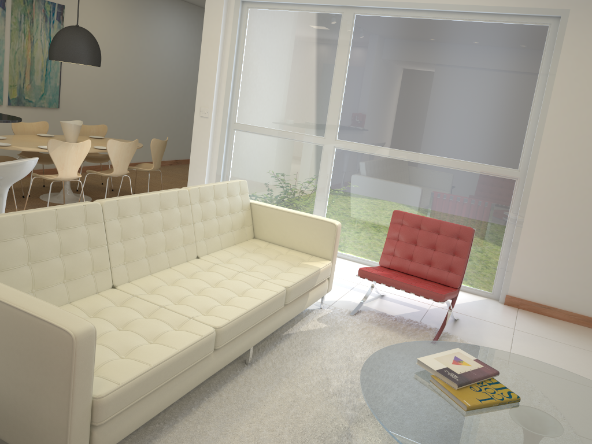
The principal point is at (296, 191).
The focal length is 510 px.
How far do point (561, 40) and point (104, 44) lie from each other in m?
6.73

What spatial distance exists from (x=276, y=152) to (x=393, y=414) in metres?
4.03

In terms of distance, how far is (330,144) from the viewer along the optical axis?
18.2 feet

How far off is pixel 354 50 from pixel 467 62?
116 centimetres

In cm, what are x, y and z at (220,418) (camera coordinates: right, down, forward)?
(-38, 115, 259)

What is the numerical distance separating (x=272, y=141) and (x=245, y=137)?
36 centimetres

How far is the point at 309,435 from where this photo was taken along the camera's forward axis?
101 inches

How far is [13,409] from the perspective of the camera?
1977 millimetres

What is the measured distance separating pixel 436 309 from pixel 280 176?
2315 millimetres

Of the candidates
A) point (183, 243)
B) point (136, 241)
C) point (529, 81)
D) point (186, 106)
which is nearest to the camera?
point (136, 241)

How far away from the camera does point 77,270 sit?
2.71 meters

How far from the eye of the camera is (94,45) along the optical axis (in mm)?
6198

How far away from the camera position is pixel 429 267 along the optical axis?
423 cm

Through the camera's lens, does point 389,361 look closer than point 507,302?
Yes

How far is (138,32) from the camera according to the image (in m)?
8.90

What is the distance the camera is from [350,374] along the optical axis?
10.5 feet

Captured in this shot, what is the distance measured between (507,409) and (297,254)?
205cm

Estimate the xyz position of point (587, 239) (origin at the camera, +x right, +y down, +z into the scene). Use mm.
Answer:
(2572, 417, 4513)

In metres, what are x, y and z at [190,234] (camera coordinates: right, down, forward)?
(-0.74, 0.30, 3.57)

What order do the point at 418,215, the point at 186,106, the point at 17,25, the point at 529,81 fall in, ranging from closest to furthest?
the point at 418,215
the point at 529,81
the point at 17,25
the point at 186,106

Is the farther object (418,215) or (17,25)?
(17,25)

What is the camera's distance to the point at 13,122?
3743 mm

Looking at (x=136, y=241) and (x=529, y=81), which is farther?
(x=529, y=81)
